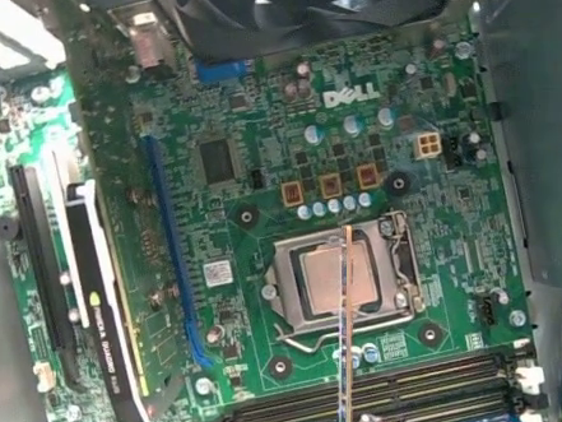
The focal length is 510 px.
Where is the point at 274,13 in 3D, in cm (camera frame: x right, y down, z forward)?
(-0.2, -7.2, 19.1)

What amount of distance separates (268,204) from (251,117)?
4.2 cm

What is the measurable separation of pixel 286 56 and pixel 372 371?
0.514ft

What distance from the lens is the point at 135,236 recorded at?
20.0 centimetres

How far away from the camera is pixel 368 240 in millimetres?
237

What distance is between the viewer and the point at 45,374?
0.246 m

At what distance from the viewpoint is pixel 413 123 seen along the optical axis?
0.238 meters

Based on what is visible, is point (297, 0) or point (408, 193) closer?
point (297, 0)

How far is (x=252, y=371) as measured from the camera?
245 mm

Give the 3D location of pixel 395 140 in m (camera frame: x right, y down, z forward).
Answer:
(0.055, -0.034, 0.244)

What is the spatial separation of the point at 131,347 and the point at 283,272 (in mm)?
85

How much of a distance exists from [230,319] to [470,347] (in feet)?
0.391

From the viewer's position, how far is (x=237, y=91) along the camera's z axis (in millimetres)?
250

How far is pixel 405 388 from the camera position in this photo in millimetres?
234

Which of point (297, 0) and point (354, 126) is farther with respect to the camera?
point (354, 126)

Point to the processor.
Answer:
[335,278]

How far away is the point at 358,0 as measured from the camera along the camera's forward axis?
19.0cm

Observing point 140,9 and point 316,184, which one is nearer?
point 140,9
